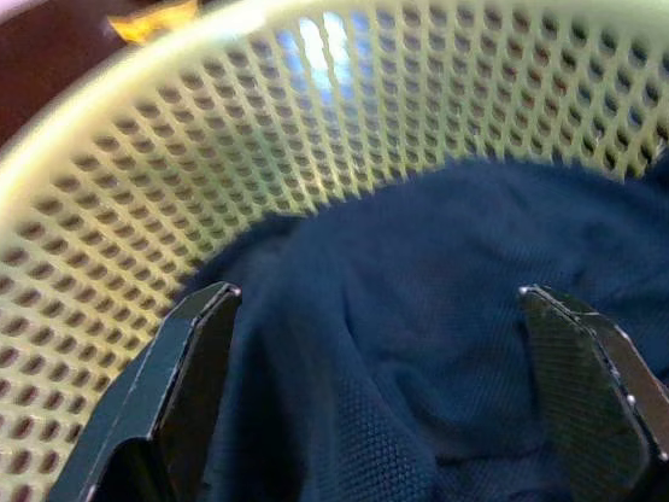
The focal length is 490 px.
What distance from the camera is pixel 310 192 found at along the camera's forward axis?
10.63 inches

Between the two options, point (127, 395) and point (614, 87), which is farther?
point (614, 87)

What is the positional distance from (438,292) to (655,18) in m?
0.123

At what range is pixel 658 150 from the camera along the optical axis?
18.5 centimetres

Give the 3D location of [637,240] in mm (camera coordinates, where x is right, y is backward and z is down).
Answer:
(81, -130, -3)

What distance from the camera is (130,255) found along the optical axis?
0.224 metres

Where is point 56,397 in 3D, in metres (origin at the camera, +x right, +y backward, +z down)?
(-0.106, -0.189, 0.056)

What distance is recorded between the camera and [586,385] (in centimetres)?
8.1

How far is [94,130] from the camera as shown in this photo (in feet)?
0.608

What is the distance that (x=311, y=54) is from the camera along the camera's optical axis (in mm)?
210

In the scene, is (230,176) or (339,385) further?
(230,176)

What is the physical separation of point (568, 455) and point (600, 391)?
0.015 metres

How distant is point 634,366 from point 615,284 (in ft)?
0.168

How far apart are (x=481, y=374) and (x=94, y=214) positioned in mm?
164

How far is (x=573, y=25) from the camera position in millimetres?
179

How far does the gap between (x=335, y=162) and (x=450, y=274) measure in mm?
141

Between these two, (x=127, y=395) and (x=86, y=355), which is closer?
(x=127, y=395)

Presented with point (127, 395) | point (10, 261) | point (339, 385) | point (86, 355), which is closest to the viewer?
point (127, 395)

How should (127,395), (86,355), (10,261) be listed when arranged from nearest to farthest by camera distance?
(127,395) < (10,261) < (86,355)

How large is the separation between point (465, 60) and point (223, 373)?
7.11 inches

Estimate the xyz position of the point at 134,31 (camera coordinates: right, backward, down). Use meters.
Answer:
(-0.169, -0.414, -0.185)

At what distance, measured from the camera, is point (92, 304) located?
0.209 meters

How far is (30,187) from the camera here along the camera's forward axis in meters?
0.172
